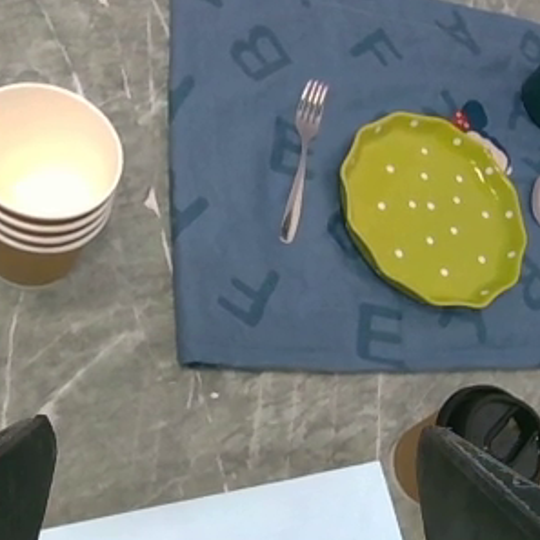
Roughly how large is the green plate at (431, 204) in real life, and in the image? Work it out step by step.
Physical span ~ 19.4 cm
Edges: (368, 125), (494, 297)
Span in the image = sqrt((494 - 368)**2 + (297 - 125)**2) = 213 px
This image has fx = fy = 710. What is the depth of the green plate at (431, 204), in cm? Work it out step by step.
Depth = focal length * physical span / span in the image = 710 * 19.4 / 213 = 64.7 cm
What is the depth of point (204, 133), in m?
0.589
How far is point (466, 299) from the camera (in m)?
0.633
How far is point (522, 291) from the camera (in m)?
0.676
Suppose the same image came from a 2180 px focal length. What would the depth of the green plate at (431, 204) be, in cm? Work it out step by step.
Depth = focal length * physical span / span in the image = 2180 * 19.4 / 213 = 198.6 cm
